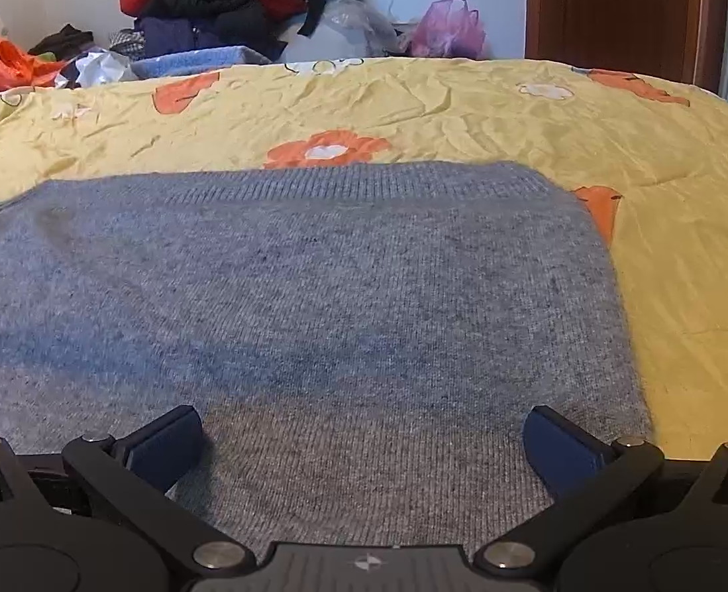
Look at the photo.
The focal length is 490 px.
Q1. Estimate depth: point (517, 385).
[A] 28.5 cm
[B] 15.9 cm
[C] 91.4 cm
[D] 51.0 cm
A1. [B]

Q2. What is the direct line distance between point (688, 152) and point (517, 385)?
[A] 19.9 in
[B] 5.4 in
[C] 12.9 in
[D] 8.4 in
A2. [C]

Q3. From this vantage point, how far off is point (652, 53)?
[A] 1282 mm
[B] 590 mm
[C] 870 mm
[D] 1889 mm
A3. [D]

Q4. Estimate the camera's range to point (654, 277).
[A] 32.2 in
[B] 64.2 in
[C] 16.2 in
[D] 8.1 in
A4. [D]

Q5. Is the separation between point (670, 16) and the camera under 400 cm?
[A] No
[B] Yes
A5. [B]

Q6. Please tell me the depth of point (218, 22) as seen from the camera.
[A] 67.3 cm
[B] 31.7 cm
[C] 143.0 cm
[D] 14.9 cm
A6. [C]

